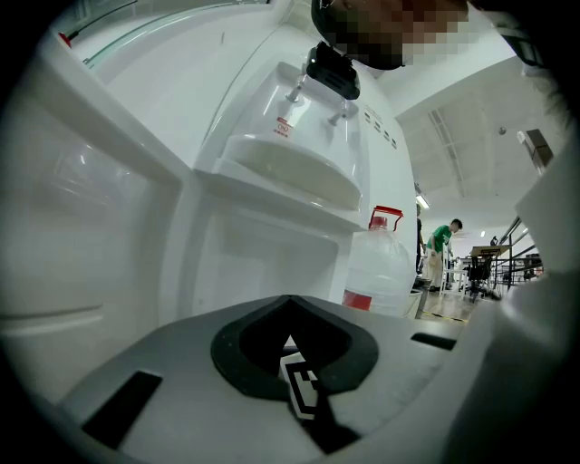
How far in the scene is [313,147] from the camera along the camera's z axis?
238 millimetres

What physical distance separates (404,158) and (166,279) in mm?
1752

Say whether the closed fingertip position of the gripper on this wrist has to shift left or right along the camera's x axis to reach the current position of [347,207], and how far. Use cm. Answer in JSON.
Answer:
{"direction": "right", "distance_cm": 9.1}

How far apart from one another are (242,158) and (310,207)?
0.361ft

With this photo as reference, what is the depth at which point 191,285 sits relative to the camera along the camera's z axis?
0.158m

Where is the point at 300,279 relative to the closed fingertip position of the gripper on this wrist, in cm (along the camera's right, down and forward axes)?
(2.5, 7.3, 23.8)

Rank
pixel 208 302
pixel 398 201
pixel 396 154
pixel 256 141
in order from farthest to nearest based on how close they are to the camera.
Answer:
pixel 396 154 > pixel 398 201 > pixel 208 302 > pixel 256 141

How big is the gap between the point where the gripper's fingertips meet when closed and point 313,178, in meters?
0.140

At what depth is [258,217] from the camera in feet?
0.667

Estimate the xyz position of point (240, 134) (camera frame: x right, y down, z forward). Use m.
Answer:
(-0.069, -0.144, 0.171)

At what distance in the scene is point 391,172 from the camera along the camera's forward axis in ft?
2.737

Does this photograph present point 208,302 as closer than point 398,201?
Yes

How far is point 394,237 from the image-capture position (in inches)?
15.13

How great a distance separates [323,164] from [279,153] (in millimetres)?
57

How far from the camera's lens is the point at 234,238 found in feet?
1.095

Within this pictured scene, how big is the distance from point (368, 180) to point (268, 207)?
8.56 inches

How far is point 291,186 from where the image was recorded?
17.5 centimetres

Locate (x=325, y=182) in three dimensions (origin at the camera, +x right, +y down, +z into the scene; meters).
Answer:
(0.052, -0.067, 0.177)

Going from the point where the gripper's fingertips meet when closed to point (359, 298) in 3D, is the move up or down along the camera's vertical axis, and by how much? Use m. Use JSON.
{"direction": "down", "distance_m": 0.141}

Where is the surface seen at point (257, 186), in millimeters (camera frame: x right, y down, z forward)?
(-36, -55, 159)

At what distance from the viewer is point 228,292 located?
322 mm

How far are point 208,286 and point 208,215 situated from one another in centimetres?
22.6

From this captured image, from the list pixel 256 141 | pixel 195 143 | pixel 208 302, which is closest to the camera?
pixel 256 141

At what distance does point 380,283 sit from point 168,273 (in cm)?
46.9

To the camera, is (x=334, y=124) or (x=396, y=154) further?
(x=396, y=154)

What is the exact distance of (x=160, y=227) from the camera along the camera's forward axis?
11.6 cm

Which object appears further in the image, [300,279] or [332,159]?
[300,279]
